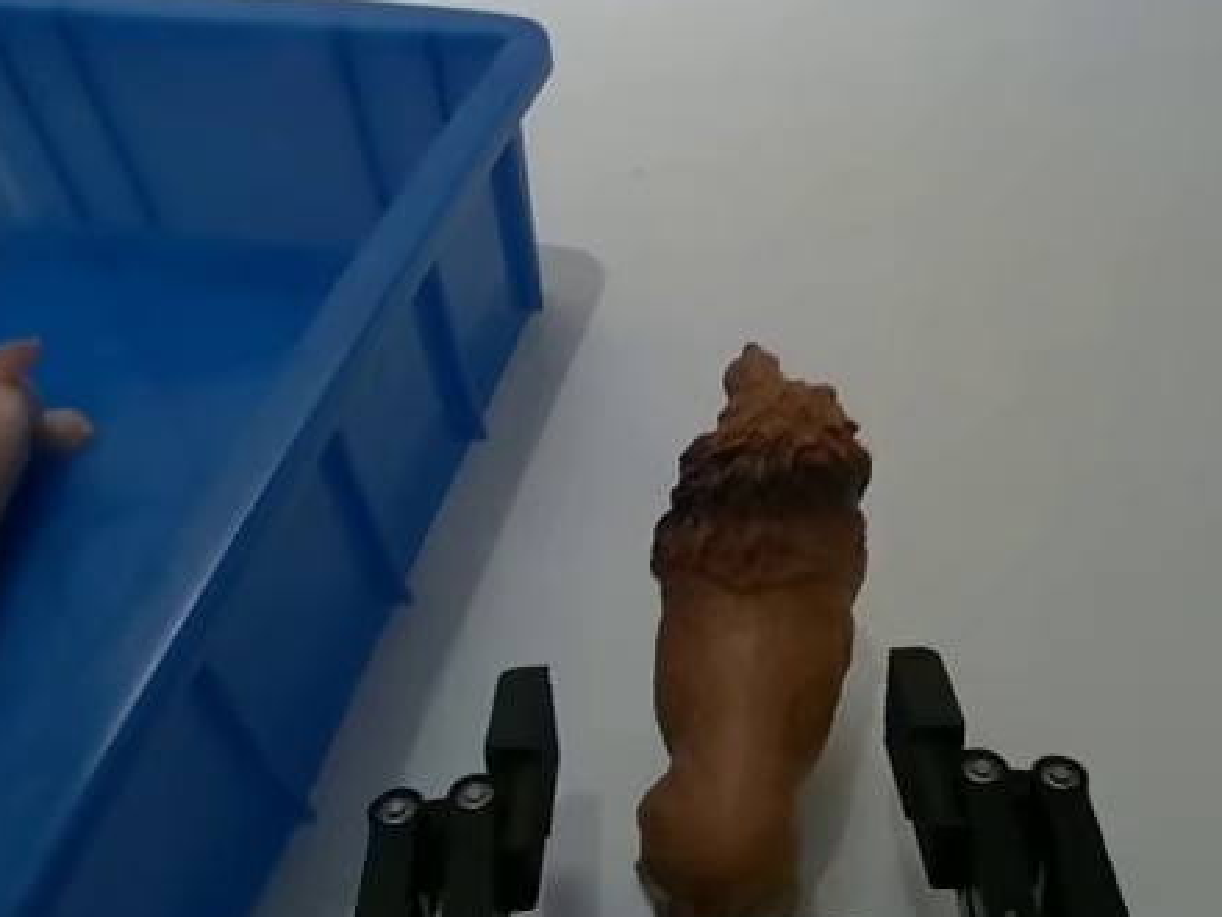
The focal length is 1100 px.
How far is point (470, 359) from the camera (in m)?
0.247
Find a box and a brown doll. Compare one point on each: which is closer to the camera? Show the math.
Box: pixel (406, 393), depth ≈ 21.4 cm
Brown doll: pixel (759, 540), depth ≈ 16.1 cm
Depths: 16.1 < 21.4
Answer: brown doll
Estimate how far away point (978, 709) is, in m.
0.208
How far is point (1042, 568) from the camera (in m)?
0.230
